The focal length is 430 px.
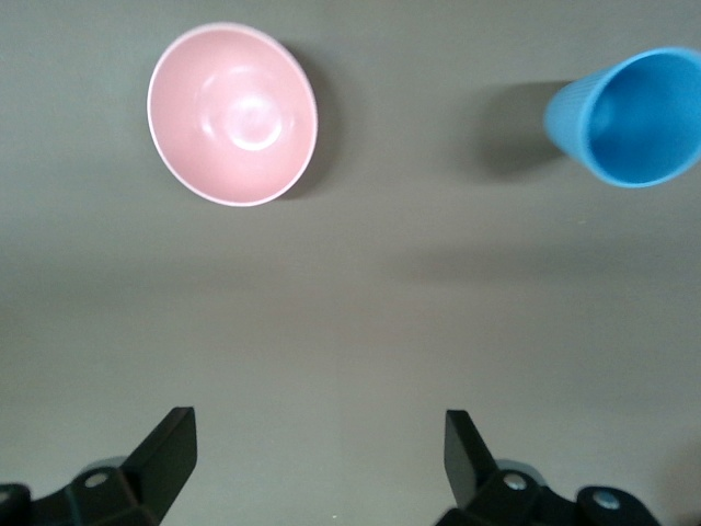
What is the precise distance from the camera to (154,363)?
1.603ft

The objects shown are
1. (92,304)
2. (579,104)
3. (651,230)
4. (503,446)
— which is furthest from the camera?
(503,446)

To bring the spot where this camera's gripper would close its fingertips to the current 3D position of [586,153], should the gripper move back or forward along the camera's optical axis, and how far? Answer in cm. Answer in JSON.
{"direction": "forward", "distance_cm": 11.6}

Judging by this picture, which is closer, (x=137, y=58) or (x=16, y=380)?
(x=137, y=58)

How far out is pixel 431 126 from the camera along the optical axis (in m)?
0.375

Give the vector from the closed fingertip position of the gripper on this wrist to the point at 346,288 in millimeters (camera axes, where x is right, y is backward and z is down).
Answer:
(4, -274, -35)

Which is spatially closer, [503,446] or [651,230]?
[651,230]

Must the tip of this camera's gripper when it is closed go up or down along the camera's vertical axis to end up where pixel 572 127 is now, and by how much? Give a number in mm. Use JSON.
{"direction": "up", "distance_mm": 154}

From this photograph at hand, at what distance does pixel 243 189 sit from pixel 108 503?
0.300 m

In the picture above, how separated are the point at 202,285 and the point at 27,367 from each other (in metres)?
0.258

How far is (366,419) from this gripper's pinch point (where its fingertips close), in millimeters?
355

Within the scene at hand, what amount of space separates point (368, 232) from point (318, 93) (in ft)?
0.442

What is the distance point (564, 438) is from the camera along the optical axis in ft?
1.606

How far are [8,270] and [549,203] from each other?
1.855ft

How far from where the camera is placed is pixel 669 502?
514 mm

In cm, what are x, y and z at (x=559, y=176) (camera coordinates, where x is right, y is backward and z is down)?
(18.7, -38.3, -8.0)

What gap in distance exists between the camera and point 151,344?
0.480 meters

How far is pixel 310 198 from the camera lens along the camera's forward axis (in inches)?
16.00

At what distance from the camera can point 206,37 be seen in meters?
0.316

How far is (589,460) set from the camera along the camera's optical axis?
1.636ft

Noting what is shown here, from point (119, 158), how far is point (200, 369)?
243 millimetres

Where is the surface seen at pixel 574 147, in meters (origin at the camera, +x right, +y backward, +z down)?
(0.156, -0.296, -0.083)

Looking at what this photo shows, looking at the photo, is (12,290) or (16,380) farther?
(16,380)

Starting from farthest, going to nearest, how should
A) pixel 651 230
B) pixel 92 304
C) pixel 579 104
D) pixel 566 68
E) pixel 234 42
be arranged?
pixel 92 304 → pixel 651 230 → pixel 566 68 → pixel 234 42 → pixel 579 104

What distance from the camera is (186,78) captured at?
339 millimetres

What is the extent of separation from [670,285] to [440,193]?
0.247 metres

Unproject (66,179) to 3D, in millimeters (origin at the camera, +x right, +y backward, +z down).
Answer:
(-284, -415, -85)
